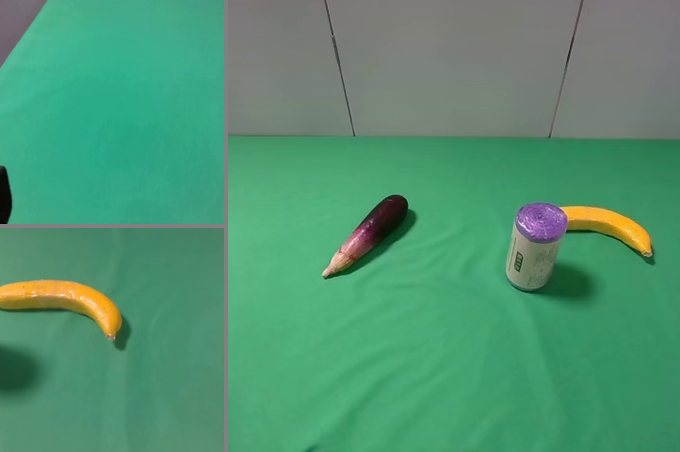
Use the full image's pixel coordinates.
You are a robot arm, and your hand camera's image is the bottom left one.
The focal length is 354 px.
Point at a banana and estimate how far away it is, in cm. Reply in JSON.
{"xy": [59, 298], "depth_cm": 45.5}
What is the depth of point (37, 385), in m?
0.402
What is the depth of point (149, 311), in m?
0.471
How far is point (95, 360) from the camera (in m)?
0.422
